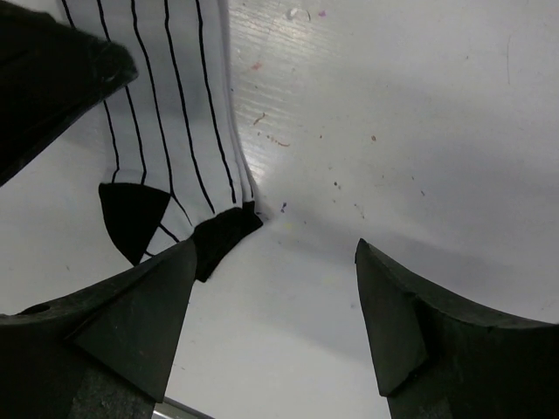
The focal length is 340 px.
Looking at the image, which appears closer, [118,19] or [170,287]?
[170,287]

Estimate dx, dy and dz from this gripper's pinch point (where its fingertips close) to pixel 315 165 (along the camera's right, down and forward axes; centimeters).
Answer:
(2.2, -4.2, 4.2)

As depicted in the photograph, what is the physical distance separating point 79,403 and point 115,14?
194mm

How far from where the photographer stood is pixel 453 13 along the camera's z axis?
15.9cm

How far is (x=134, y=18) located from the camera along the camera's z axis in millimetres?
186

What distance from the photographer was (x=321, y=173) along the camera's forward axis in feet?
0.63

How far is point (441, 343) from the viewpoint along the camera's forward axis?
6.7cm

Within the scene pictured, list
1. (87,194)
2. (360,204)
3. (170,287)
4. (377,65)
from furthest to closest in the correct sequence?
(87,194) > (360,204) > (377,65) > (170,287)

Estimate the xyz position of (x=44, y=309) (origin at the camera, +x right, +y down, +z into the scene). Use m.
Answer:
(-0.055, 0.023, 0.077)

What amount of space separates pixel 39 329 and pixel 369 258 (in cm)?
10.0

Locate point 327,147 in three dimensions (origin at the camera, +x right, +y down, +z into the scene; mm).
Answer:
(22, -33, 187)

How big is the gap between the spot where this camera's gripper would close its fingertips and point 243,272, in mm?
77

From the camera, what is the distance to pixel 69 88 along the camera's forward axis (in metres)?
0.12

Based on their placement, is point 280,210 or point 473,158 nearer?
point 473,158

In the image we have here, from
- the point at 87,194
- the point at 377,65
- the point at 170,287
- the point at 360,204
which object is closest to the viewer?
the point at 170,287

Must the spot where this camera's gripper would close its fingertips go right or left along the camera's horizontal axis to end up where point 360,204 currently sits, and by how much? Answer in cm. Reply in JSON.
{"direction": "right", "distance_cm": 4.7}

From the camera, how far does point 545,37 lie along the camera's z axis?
0.15 metres

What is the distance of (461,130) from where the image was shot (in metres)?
0.17

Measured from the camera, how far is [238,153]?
19.7cm

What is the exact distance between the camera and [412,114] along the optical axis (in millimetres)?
175

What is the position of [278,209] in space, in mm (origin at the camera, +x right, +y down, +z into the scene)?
(-5, 1, 203)

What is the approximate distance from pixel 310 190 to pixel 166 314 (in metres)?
0.11

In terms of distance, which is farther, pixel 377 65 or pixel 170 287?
pixel 377 65

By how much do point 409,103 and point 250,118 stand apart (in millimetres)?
84

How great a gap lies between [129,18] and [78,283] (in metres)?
0.18

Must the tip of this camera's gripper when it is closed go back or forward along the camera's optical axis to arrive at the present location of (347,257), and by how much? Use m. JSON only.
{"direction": "forward", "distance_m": 0.054}

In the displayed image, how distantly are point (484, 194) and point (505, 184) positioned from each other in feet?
0.04
